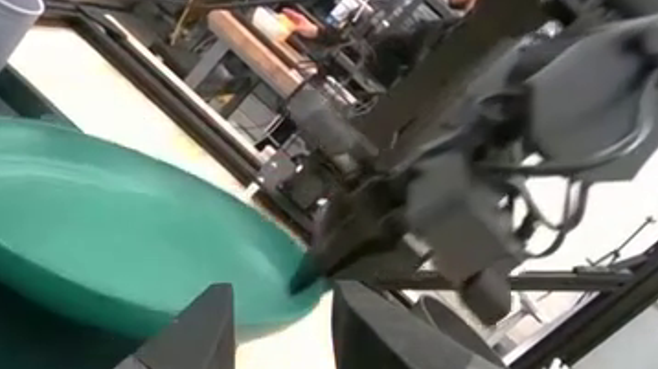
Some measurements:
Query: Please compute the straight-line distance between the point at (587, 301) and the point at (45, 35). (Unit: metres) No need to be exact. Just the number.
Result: 0.72
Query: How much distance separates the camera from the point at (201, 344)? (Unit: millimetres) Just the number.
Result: 76
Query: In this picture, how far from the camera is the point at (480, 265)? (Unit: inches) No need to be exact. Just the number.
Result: 13
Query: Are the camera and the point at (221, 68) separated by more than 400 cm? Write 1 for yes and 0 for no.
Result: 0
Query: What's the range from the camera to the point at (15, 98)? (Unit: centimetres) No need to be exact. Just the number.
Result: 45
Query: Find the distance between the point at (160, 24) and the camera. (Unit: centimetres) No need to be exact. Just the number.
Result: 349
